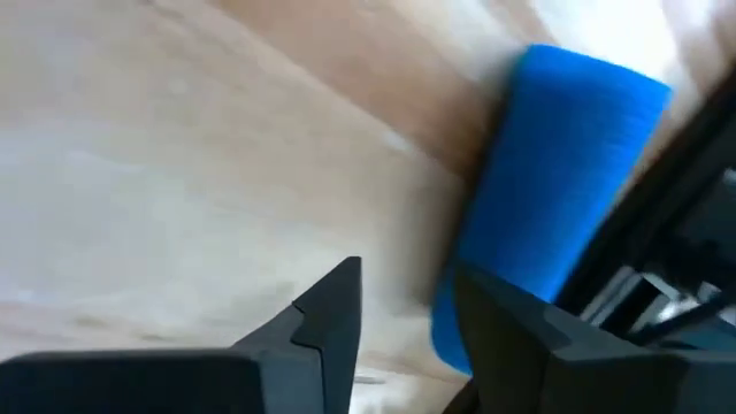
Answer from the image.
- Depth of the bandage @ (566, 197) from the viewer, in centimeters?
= 10.7
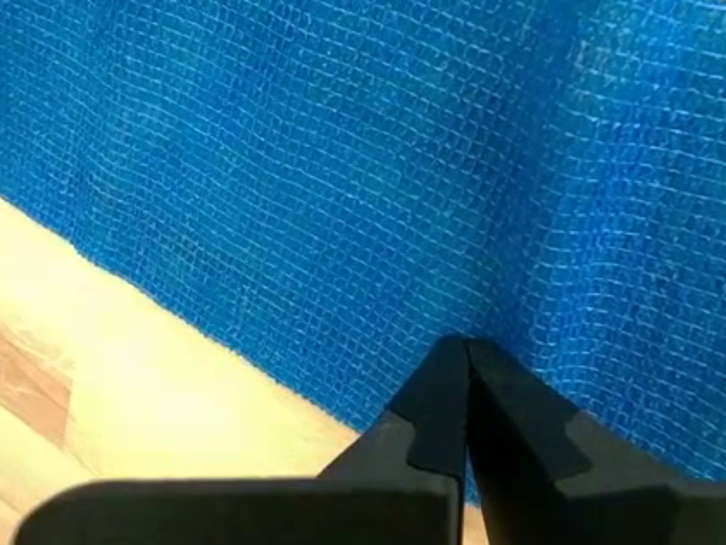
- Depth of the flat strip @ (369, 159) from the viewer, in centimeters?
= 10.8
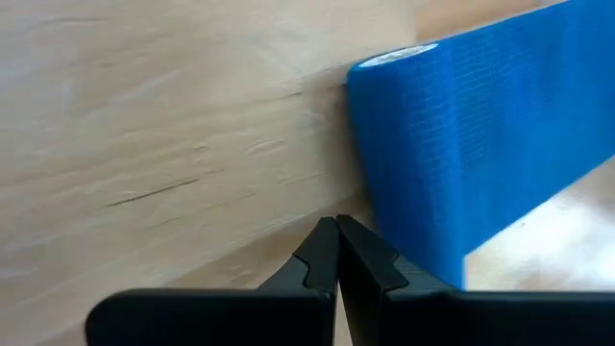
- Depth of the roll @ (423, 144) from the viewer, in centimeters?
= 10.0
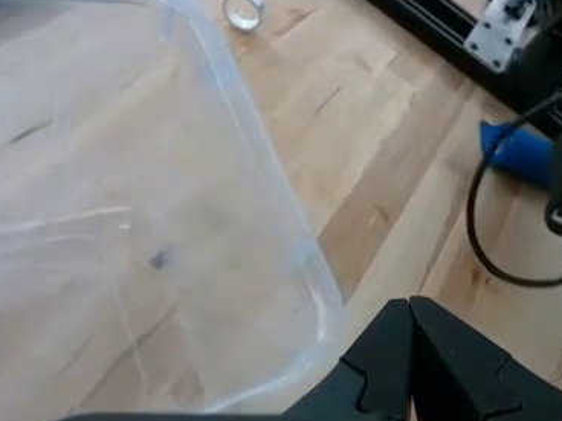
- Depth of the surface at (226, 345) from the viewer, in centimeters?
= 30.7
